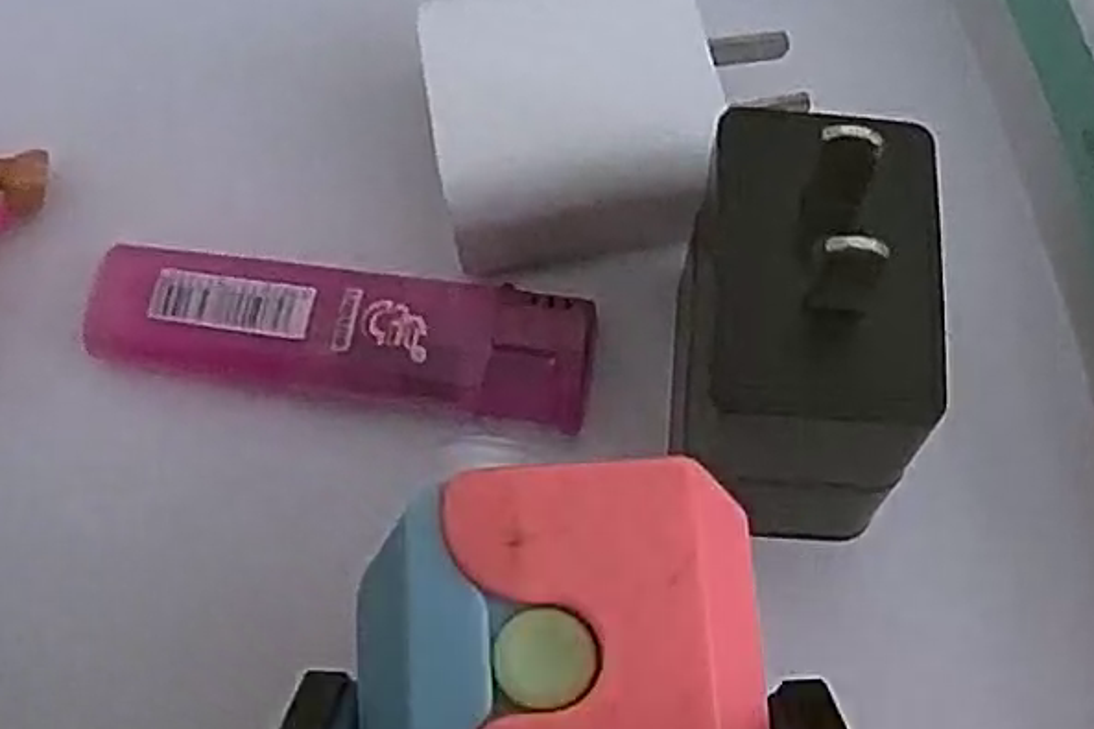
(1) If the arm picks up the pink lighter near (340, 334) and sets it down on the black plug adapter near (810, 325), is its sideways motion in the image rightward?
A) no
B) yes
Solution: B) yes
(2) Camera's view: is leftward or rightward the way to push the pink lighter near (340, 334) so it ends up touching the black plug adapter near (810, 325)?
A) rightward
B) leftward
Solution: A) rightward
